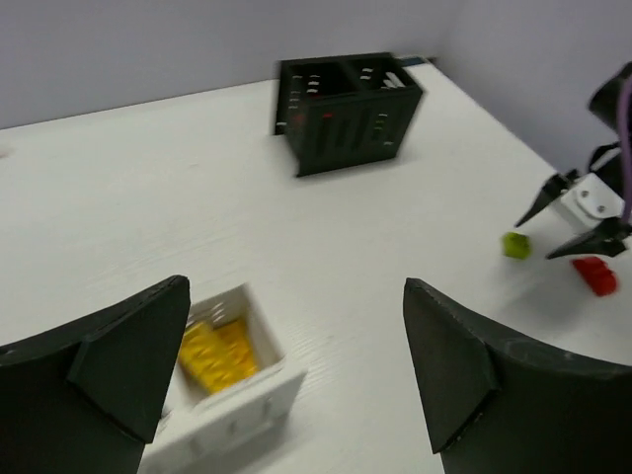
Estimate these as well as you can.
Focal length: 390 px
Input: How far does the arm still need to advance before the fingertips are even with the black box located at x=346, y=108 in millimeters? Format: JSON
Output: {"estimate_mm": 385}
Input: left or right of the gripper, the black box located at x=346, y=108? Format: JSON
Output: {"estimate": "right"}
Input: distance gripper fingertips→the white box located at x=204, y=424 in millimeters? Format: JSON
Output: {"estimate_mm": 172}
